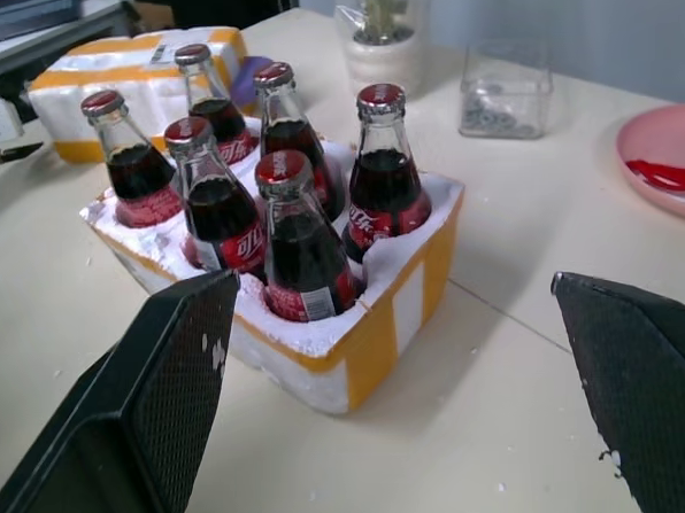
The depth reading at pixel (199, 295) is 7.9 cm.
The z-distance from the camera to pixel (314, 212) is 23.9 cm.
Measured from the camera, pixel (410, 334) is 33.8 cm away.
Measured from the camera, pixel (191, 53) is 35.7 cm away.
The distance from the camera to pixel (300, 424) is 32.9 cm.
